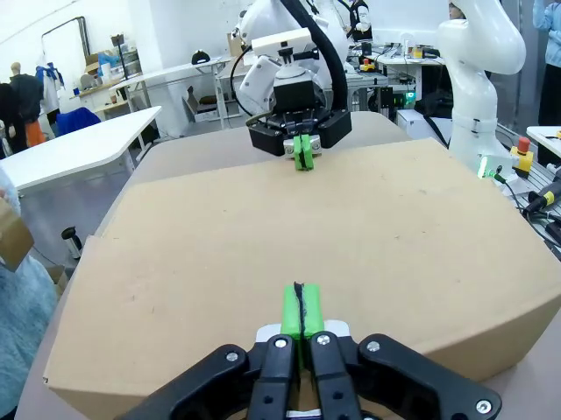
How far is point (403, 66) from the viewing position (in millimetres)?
1991

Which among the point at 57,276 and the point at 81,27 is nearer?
the point at 57,276

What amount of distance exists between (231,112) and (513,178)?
4001 millimetres

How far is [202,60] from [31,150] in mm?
2017

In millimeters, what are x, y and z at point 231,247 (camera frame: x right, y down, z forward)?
(-32, 23, 216)

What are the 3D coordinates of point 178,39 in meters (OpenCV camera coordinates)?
(-1.309, -2.276, 3.568)

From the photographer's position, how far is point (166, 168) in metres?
0.623

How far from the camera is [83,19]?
3747mm

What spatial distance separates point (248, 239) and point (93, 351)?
129 mm

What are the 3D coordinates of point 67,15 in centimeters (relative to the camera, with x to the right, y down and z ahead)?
(-345.2, -324.9, 359.3)

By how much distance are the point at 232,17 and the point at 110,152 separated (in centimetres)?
436.5

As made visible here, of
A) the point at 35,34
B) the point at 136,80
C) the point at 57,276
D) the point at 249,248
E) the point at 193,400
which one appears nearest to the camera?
the point at 193,400

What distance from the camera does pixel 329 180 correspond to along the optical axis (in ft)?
0.943

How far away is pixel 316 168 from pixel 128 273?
0.198 meters

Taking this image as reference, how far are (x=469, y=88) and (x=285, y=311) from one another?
677 mm

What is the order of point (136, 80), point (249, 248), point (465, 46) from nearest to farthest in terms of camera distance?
1. point (249, 248)
2. point (465, 46)
3. point (136, 80)

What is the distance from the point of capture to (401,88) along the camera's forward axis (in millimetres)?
2730

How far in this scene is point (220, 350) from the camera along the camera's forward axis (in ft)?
0.321

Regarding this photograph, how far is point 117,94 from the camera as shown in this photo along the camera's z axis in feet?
9.772

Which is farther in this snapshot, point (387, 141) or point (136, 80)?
point (136, 80)

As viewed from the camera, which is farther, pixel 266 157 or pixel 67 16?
pixel 67 16

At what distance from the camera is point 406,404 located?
8.2 cm

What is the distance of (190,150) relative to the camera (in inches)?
26.88
